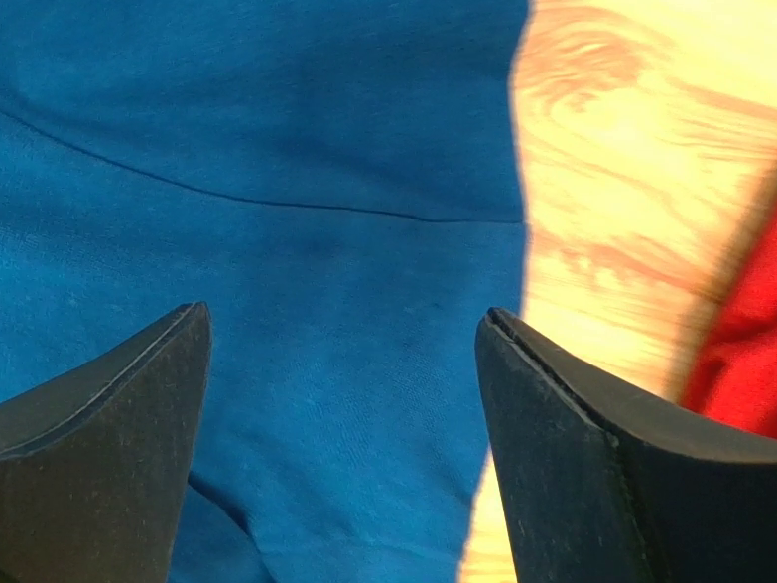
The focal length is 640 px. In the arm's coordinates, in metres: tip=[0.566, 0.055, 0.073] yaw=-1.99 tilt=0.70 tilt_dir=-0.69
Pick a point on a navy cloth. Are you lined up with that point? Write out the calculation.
Navy cloth: pixel (97, 107)
Going straight down, the gripper lands at: (308, 272)
Offset right in the image ~ -0.057 m
Offset up in the image ~ 0.050 m
Image right, in the arm's axes = (cos(yaw), sin(yaw)) = (cos(-1.99), sin(-1.99)) = (-0.407, -0.913)
Image up, in the arm's axes = (-sin(yaw), cos(yaw)) = (0.913, -0.407)
Move = offset right * image right + offset up * image up = -0.057 * (-0.407, -0.913) + 0.050 * (0.913, -0.407) = (0.069, 0.032) m
Target = tip + move = (0.566, 0.055) + (0.069, 0.032) = (0.635, 0.087) m
Distance to move = sqrt(0.069**2 + 0.032**2) = 0.076 m
Lined up (within 0.02 m)? 0.076 >= 0.02, so no
